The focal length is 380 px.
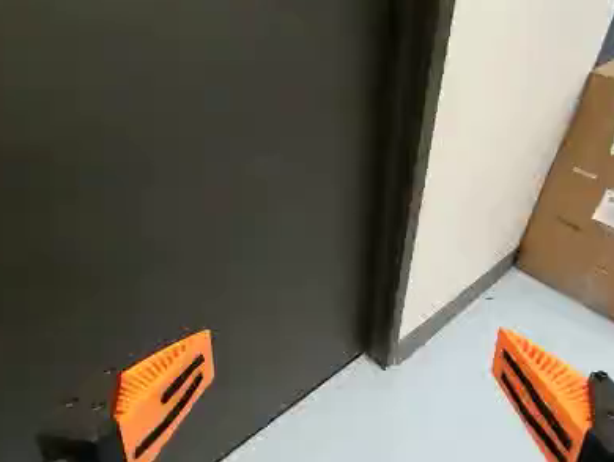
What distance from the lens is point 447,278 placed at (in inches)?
39.68

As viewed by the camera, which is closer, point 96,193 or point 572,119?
point 96,193

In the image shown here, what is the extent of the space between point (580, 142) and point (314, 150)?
0.850 m

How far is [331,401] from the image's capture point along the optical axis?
997 millimetres

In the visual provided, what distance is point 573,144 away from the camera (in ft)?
3.351

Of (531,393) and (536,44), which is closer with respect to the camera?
(531,393)

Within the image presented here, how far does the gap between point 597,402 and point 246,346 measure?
0.712 metres

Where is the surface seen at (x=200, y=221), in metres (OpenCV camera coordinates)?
(-0.159, -0.013, 0.588)

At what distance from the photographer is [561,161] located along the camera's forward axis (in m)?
1.065

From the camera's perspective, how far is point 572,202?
107.1 cm

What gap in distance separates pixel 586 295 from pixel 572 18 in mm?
840

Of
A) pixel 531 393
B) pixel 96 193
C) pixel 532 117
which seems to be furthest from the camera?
pixel 532 117

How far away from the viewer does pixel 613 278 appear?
104.6 cm

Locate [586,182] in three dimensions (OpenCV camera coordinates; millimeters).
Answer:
(813, -144, 1022)

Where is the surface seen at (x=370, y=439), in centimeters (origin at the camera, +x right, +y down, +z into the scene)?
(16.1, 52.7, 90.5)

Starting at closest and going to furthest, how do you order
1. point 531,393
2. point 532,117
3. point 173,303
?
1. point 531,393
2. point 173,303
3. point 532,117

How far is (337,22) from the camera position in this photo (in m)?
0.561

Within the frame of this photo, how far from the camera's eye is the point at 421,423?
92.1 centimetres

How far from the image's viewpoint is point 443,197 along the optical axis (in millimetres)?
818

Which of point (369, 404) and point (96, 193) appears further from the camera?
point (369, 404)

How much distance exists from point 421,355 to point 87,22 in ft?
3.403

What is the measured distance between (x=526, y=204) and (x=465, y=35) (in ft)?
2.341

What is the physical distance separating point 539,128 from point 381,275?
22.10 inches
